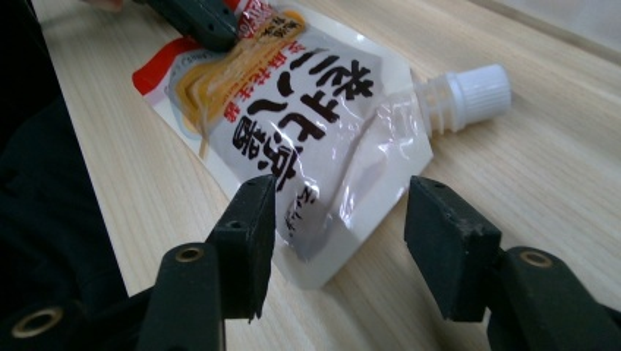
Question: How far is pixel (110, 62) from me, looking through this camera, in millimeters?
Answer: Pixel (110, 62) sits about 217 millimeters away.

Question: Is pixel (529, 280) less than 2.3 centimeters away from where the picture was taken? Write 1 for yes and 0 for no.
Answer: 0

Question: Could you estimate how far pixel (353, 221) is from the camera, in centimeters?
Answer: 10.5 centimeters or so.

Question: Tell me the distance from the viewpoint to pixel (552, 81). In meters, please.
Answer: Roughly 0.110 meters.

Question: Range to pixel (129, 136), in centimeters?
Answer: Approximately 18.0 centimeters.

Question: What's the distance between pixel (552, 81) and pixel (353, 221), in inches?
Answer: It's about 3.4 inches.

